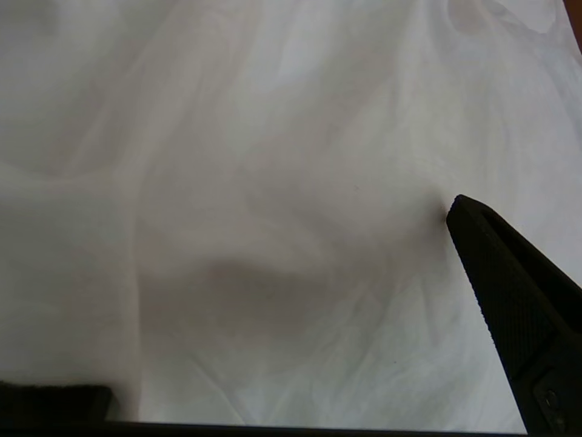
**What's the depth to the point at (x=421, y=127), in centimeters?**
14.5 centimeters.

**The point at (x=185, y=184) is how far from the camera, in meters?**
0.101 meters.

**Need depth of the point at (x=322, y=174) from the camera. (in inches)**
4.8 inches.

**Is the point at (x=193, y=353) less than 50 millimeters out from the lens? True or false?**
False.

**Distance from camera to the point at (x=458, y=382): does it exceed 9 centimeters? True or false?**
True.

